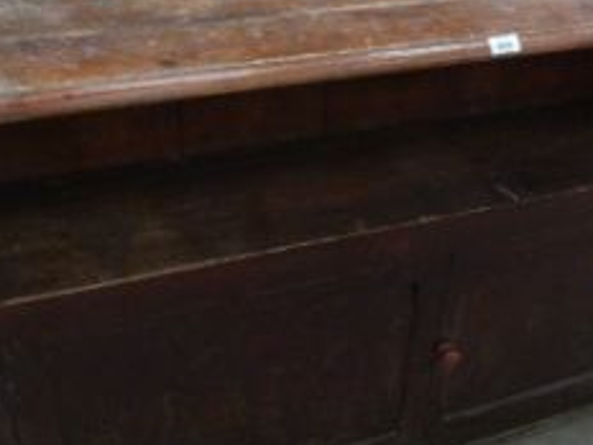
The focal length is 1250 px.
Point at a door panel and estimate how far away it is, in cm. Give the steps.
Location: (223, 390)
Edges: (39, 436), (407, 343)
Span in pixels = √((407 − 39)² + (436 − 343)²) = 380 px
Real span ≈ 54.3 cm
Depth = focal length × real span ÷ span in pixels = 1250 × 54.3 ÷ 380 = 178.6 cm
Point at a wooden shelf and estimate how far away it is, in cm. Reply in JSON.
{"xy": [313, 195], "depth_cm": 176.5}
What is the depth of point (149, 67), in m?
1.403
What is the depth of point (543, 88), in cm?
199.4
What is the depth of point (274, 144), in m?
1.844
